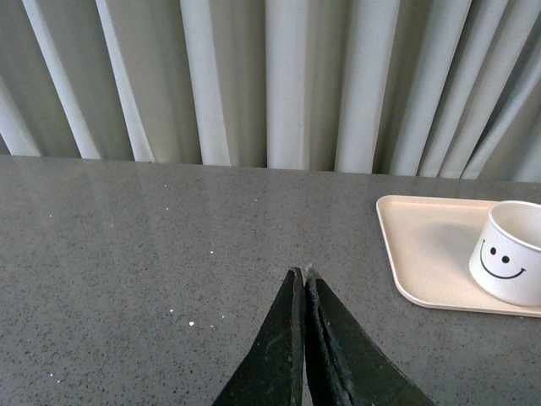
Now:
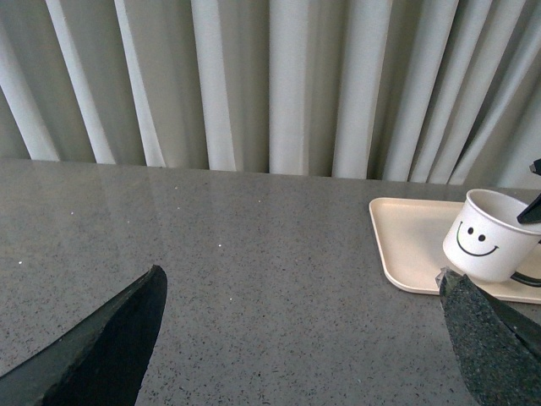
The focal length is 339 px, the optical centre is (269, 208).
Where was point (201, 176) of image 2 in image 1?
[193, 172]
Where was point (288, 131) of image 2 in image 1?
[287, 122]
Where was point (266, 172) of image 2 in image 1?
[264, 166]
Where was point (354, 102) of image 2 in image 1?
[360, 90]
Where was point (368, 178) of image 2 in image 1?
[374, 172]
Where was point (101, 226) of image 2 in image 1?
[82, 230]
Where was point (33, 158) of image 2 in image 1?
[12, 153]
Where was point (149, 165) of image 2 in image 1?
[137, 159]
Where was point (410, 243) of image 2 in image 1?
[422, 247]
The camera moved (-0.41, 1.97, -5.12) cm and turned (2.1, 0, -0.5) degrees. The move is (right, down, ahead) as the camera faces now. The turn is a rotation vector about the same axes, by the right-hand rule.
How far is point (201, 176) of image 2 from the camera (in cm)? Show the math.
In image 1: (193, 172)
Lens distortion: small
Corrected for the turn = (193, 172) rotated by (-2.1, 0, 0.5) degrees = (194, 184)
Parallax in y = 184 - 176 = 8 px, too small to triangulate
Depth by eye ≈ 69.0 cm
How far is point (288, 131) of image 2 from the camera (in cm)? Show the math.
In image 1: (287, 122)
Lens distortion: small
Corrected for the turn = (287, 122) rotated by (-2.1, 0, 0.5) degrees = (288, 135)
Parallax in y = 135 - 131 = 4 px, too small to triangulate
Depth by eye ≈ 64.5 cm
